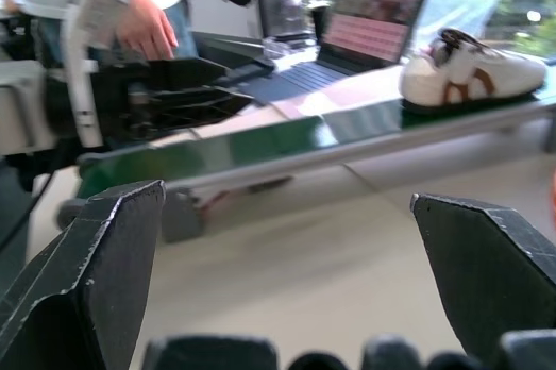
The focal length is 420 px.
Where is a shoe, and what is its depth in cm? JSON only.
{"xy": [460, 74], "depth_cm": 43.0}
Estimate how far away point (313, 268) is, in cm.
37.6
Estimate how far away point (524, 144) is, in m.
0.49
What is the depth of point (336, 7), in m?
1.00
